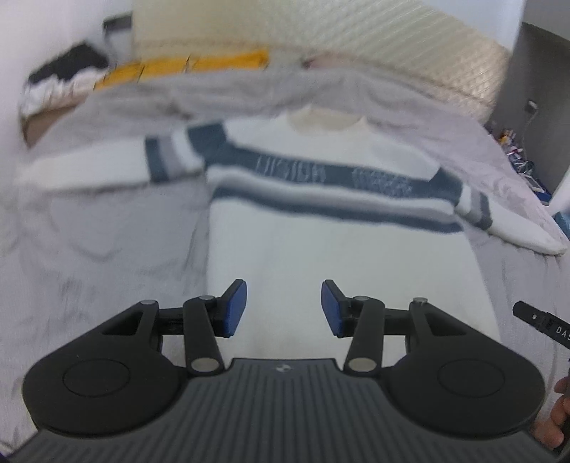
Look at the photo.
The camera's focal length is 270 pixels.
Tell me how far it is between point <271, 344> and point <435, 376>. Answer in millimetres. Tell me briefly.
My estimate is 242 mm.
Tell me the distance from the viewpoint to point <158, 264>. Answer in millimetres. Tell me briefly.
It's about 330 mm away.
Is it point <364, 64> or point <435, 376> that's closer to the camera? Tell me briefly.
Point <435, 376> is closer.
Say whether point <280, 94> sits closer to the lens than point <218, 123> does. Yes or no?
No.
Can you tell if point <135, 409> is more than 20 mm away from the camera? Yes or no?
Yes.
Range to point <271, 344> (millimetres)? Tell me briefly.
Approximately 268 mm.
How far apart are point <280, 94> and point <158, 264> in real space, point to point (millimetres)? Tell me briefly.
Around 617 mm.
